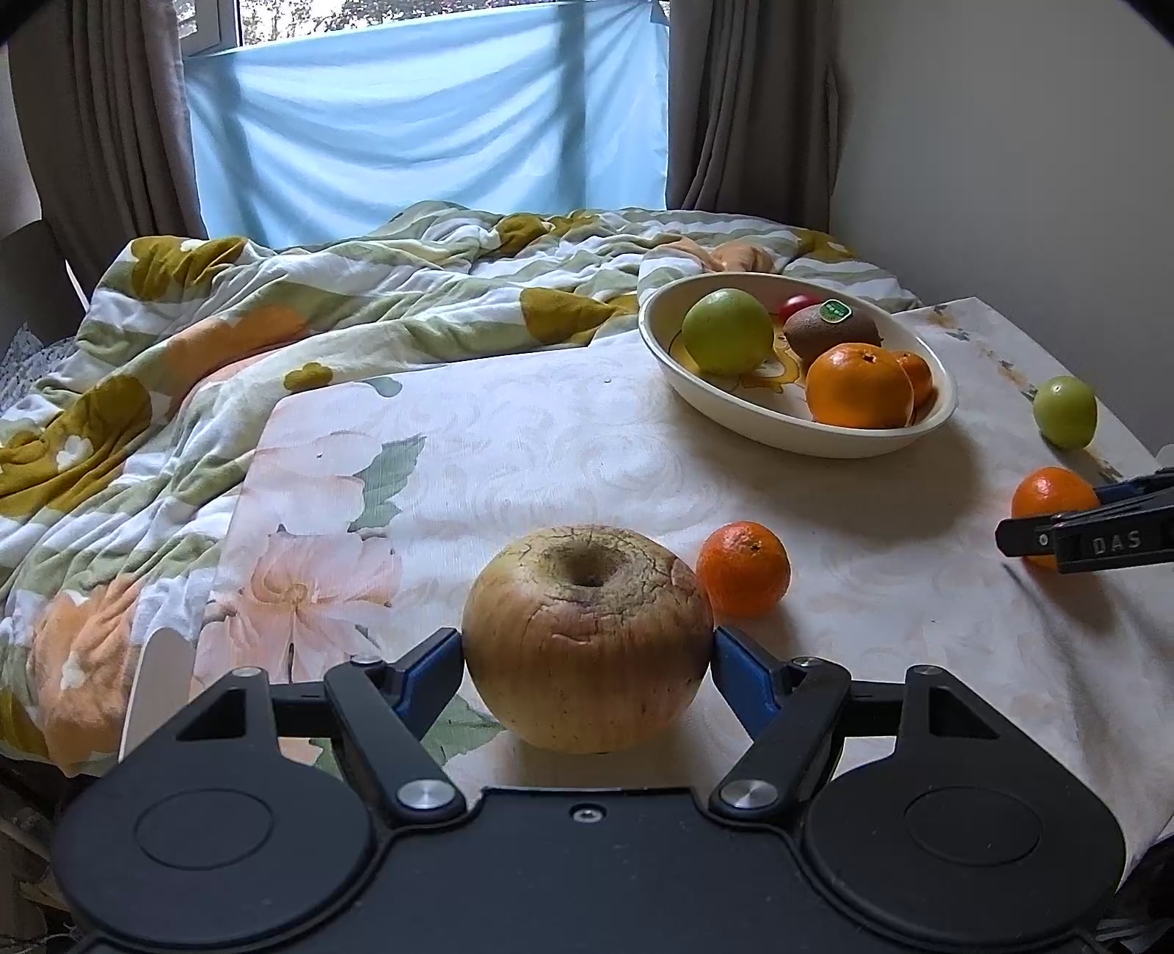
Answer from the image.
**How wide do my fingers need to spread to hold the wrinkled brownish apple seen at x=588, y=627, in cm?**
6.2

**How much is the distance from the white bowl seen at x=772, y=415 to the green fruit seen at x=727, y=332, in cm?**
7.3

**Q: distance between the orange seen at x=743, y=568 and the wrinkled brownish apple seen at x=588, y=627, in cm?**
8.5

